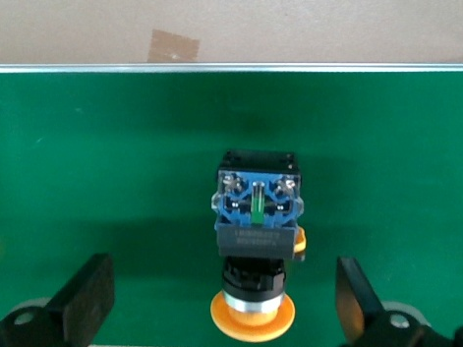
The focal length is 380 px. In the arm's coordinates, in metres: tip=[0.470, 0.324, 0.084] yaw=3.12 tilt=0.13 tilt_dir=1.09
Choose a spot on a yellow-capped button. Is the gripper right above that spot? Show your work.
Yellow-capped button: pixel (256, 234)
Where the gripper would land: (228, 265)
Offset right in the image ≈ 0.014 m
Offset up in the image ≈ 0.022 m
Image right, in the arm's axes = (cos(yaw), sin(yaw)) = (cos(3.12), sin(3.12)) = (-1.000, 0.022)
Image up, in the arm's axes = (-sin(yaw), cos(yaw)) = (-0.022, -1.000)
Move = offset right × image right + offset up × image up = 0.014 × (-1.000, 0.022) + 0.022 × (-0.022, -1.000) = (-0.014, -0.022) m
Target = tip + move = (0.470, 0.324) + (-0.014, -0.022) = (0.456, 0.302) m
Length of the move = √((-0.014)² + (-0.022)²) = 0.026 m
Lined up (within 0.02 m)? 0.026 ≥ 0.02, so no
